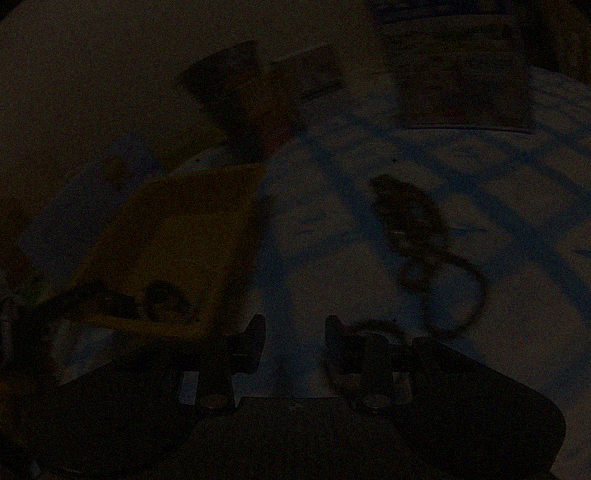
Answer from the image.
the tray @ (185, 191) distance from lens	39.7 centimeters
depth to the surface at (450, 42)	25.6 centimeters
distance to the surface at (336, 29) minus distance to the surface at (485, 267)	70.5 centimeters
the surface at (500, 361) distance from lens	12.9 centimeters
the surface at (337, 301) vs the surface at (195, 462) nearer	the surface at (195, 462)
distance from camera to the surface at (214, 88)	45.4 centimeters
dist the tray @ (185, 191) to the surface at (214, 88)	23.7 centimeters
